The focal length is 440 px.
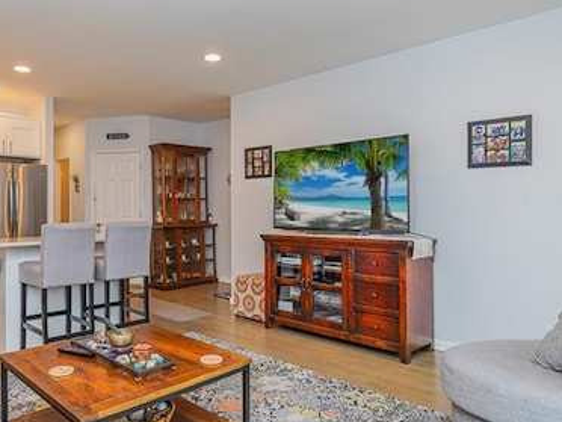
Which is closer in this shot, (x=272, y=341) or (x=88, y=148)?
(x=272, y=341)

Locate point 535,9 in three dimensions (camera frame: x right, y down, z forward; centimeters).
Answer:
(170, -138, 334)

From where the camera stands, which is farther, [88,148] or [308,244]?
[88,148]

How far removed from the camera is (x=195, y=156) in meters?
6.79

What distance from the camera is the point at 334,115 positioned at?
14.7 ft

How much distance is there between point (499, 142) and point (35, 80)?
14.2 ft

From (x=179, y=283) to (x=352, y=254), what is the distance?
3.35 m

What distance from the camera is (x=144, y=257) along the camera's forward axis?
3766 millimetres

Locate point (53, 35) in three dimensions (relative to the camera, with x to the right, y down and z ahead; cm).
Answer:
(-174, -134, 310)

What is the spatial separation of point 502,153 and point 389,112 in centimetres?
97

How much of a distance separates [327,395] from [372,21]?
258cm

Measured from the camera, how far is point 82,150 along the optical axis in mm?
6579

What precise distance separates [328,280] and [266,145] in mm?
1768

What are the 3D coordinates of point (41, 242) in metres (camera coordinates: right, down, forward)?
(-1.80, 0.24, 3.07)

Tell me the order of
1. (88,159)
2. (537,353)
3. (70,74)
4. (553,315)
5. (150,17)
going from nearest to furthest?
(537,353) < (150,17) < (553,315) < (70,74) < (88,159)

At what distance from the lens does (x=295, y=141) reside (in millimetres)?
4751

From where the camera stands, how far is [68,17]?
2813 mm

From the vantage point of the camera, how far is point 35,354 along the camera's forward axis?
6.49ft

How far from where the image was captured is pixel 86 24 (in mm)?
2958

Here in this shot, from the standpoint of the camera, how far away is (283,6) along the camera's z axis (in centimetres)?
295

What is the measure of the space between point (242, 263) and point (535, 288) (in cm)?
284

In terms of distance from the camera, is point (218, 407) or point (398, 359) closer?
point (218, 407)

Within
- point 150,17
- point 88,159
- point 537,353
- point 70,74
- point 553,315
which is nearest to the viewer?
point 537,353
